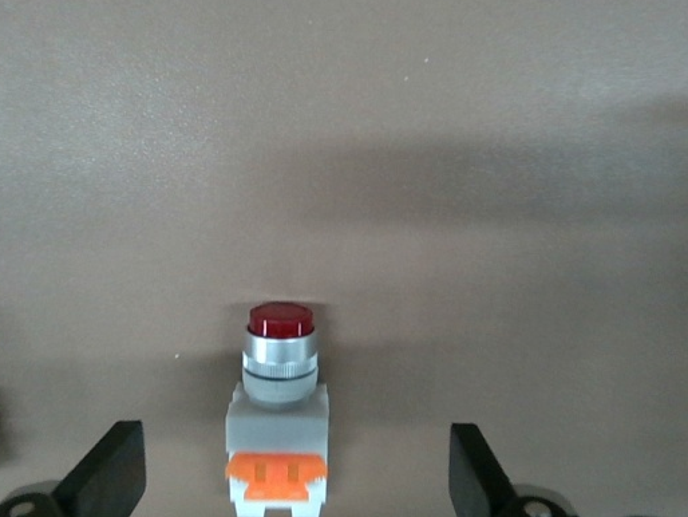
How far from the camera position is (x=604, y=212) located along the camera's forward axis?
8.11 inches

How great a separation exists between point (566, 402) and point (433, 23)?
0.16 meters

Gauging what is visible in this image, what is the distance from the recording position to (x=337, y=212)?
0.20 meters

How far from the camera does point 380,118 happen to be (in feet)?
0.63

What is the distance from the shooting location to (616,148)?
20.1 cm

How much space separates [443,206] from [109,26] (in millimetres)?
138

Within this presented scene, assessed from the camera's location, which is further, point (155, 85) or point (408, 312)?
point (408, 312)

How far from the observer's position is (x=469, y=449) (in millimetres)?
134

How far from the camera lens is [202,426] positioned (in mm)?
213

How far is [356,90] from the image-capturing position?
0.623ft

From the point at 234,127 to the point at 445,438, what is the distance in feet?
0.50

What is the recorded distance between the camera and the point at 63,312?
198mm

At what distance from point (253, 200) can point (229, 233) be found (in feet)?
0.05

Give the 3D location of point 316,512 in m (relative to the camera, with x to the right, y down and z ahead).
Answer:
(-0.011, 0.098, 0.200)

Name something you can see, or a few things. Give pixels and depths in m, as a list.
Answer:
- red button (280, 426): 0.185 m

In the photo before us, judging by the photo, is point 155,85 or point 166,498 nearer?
point 155,85

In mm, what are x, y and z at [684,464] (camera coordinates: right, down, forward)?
(150, 91, 232)
